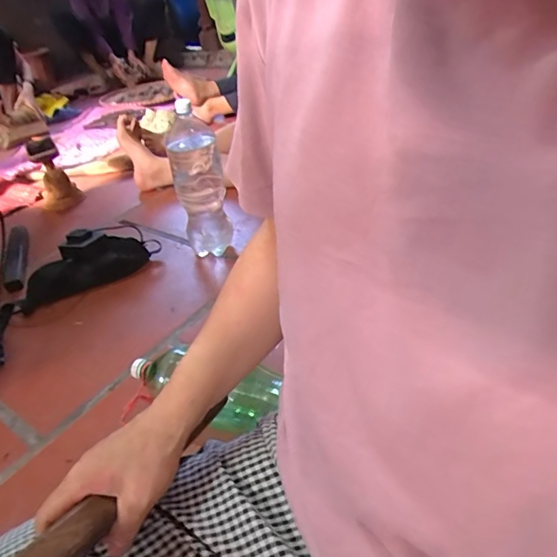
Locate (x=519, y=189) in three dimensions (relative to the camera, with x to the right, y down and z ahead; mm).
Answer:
(80, -30, 152)

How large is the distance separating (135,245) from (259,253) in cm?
71.3

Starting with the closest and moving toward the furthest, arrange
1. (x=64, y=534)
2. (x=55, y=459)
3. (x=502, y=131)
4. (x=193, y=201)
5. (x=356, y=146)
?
(x=502, y=131) < (x=356, y=146) < (x=64, y=534) < (x=55, y=459) < (x=193, y=201)

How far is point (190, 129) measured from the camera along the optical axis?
941 mm

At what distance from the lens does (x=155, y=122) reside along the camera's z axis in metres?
1.93

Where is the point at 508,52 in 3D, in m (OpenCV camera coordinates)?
(0.078, -0.077, 0.154)

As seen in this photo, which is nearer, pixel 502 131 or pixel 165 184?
pixel 502 131

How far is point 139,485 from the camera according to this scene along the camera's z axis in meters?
0.34

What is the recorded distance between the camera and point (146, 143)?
1.50 metres

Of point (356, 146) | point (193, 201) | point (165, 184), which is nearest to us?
point (356, 146)

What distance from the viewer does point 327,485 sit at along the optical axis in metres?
0.27

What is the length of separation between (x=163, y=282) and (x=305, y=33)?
81.9 centimetres

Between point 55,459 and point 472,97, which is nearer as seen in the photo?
point 472,97

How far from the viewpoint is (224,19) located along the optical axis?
1.97 metres

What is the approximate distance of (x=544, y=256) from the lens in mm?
140

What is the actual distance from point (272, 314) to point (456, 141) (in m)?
0.28

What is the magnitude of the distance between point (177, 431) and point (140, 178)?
3.940 feet

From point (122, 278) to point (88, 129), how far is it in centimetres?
156.2

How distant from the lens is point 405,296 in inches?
7.08

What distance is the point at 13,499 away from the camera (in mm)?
599

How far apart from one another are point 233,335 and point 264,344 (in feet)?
0.10

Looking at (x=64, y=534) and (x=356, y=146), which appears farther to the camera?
(x=64, y=534)

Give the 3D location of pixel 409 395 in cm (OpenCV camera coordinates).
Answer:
(5.2, 4.7, 18.2)
